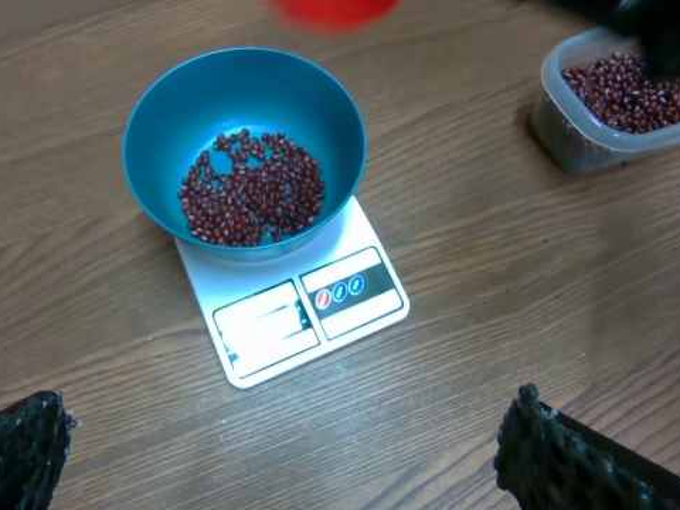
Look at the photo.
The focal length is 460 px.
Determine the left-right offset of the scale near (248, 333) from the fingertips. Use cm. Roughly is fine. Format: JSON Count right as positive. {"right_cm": -3}
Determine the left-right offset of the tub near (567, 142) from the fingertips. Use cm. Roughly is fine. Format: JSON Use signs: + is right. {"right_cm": 24}
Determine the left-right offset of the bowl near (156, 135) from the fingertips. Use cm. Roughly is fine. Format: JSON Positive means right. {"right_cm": -10}
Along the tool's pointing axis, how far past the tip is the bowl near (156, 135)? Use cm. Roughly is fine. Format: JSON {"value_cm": 28}
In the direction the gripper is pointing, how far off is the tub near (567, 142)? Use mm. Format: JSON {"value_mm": 331}
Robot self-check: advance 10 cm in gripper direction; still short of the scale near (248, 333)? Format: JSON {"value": true}
